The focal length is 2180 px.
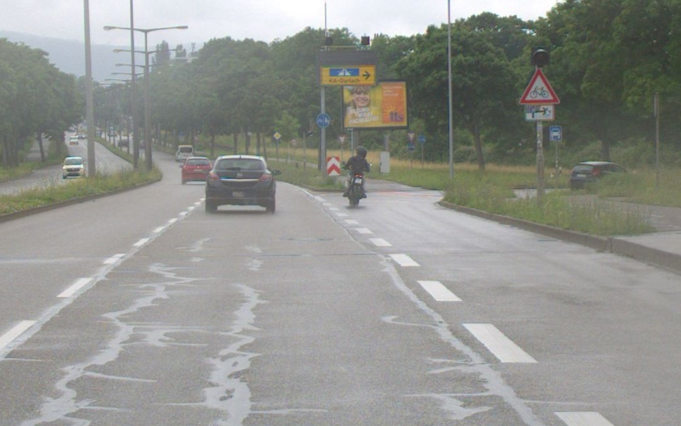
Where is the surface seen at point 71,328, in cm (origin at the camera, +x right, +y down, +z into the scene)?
(-219, 94, 1771)

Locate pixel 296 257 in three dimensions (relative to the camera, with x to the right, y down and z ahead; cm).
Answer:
(-57, 56, 2809)

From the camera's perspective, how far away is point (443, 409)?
12750 mm

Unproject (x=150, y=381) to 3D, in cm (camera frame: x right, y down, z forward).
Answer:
(-122, 107, 1396)

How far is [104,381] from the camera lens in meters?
13.7

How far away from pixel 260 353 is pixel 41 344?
1.67 meters

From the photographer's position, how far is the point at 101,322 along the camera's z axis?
18.2 metres

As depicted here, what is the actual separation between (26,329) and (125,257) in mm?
10368

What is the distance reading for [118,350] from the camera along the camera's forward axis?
15.6 metres

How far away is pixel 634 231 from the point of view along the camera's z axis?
33512mm

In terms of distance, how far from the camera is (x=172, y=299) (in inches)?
820

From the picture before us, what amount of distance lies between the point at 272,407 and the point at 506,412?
1.34 metres

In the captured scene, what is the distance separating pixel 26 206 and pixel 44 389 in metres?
34.0

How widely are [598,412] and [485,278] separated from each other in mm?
12017

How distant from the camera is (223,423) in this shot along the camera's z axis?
39.0 ft

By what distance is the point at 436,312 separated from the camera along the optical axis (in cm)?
1963

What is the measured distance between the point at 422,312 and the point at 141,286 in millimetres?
4163

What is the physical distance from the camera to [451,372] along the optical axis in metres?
14.6
